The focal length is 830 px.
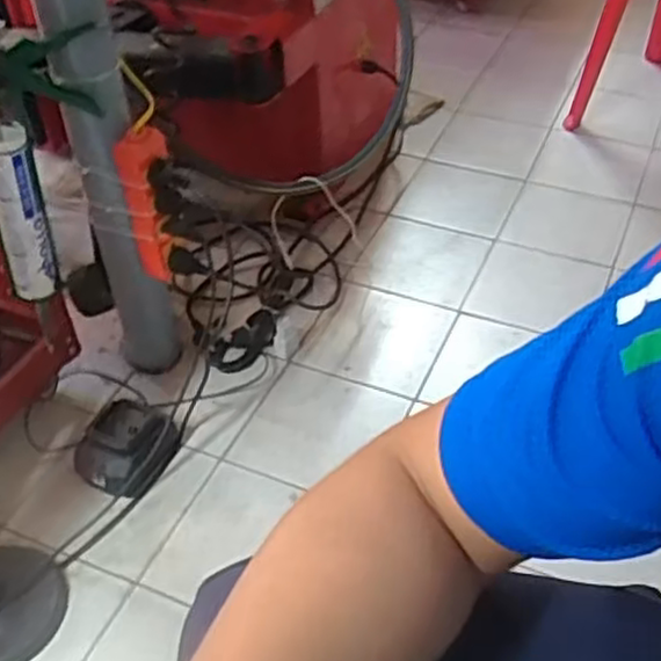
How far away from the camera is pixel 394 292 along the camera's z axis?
129.1 cm

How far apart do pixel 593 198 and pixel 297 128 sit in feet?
1.676

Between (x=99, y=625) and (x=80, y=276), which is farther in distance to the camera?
(x=80, y=276)

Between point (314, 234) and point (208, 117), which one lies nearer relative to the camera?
point (208, 117)

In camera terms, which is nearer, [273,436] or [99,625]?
[99,625]

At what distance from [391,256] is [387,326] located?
0.560ft

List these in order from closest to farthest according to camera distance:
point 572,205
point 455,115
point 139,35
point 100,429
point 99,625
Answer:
point 99,625 < point 100,429 < point 139,35 < point 572,205 < point 455,115

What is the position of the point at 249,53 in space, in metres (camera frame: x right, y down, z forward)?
(-0.111, -0.382, 1.171)

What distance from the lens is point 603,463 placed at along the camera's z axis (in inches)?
11.53

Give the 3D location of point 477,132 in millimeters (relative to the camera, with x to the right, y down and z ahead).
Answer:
(278, -373, 1591)

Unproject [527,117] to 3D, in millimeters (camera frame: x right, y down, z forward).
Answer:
(385, -415, 1645)

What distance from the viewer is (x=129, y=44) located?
1.153m

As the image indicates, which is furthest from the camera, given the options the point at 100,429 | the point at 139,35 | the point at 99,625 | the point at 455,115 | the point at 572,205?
the point at 455,115

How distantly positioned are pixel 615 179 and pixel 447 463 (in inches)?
47.87

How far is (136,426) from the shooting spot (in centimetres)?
105.3

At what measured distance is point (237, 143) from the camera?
135.6cm

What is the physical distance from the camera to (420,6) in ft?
5.950

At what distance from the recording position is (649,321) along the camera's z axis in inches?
10.50

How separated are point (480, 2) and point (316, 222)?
31.36 inches

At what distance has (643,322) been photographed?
0.270 m

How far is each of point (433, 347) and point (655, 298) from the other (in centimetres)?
93.0

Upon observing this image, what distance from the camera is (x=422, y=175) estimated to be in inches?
58.80

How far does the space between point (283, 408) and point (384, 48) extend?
2.159 ft
